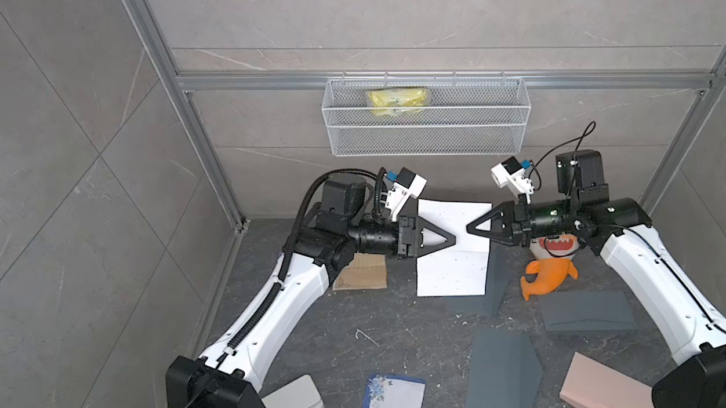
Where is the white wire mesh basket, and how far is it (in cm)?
(393, 116), 90.7 cm
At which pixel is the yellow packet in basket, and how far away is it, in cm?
(403, 103), 85.5 cm
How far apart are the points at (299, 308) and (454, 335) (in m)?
0.525
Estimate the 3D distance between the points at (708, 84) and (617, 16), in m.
0.278
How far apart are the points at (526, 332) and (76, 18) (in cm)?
104.1
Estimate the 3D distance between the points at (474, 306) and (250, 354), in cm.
65.7
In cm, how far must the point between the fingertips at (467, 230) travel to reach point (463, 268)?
6.5
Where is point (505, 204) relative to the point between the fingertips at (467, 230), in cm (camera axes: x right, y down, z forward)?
5.9, -4.1, -2.7
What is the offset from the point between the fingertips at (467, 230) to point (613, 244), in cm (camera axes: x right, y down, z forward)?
17.8, 2.6, -14.7
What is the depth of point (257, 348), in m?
0.470
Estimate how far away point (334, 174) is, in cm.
65.1
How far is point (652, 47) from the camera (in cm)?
90.3
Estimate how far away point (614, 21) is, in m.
0.859
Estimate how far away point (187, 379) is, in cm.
44.0
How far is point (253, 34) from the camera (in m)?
0.875
